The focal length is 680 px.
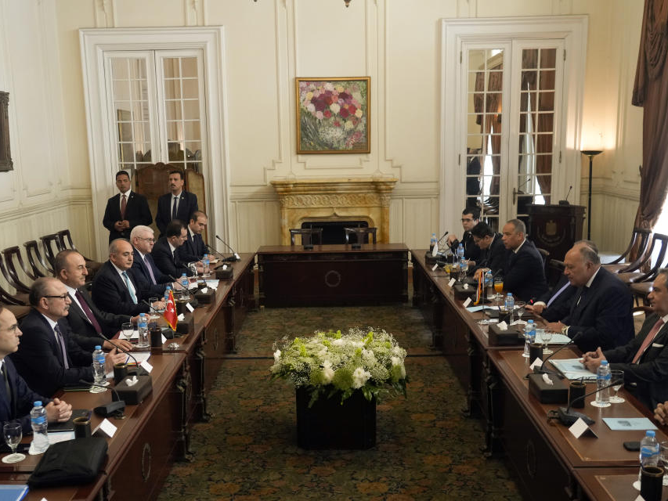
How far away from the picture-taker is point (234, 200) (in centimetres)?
1032

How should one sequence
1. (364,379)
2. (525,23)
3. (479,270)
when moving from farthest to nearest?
(525,23) > (479,270) > (364,379)

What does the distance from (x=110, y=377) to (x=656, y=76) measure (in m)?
7.20

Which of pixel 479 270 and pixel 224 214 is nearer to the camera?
pixel 479 270

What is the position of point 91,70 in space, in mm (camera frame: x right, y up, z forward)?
(-3571, 2655, 9898)

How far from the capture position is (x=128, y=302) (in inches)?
227

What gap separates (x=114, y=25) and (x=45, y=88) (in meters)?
1.39

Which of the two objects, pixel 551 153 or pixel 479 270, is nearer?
pixel 479 270

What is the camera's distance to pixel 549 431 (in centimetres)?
322

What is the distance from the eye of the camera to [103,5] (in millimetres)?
9816

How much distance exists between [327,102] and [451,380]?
17.6ft

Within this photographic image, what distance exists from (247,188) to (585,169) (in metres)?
5.13

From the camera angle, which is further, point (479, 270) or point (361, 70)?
point (361, 70)

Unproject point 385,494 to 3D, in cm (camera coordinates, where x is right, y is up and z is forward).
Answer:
(31, -147, 409)

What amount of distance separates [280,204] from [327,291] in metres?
2.16

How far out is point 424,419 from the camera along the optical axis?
5191 millimetres

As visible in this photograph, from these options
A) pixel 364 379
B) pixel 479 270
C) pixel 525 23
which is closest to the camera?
pixel 364 379

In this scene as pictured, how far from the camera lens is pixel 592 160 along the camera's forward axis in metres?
10.1

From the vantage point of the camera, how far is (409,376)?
20.2 feet

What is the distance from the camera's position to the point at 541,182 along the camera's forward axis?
10.4m

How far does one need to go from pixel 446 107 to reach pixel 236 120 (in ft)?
10.3

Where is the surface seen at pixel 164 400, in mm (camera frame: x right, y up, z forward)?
(-1019, -899, 4039)

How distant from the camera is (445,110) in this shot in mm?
10098
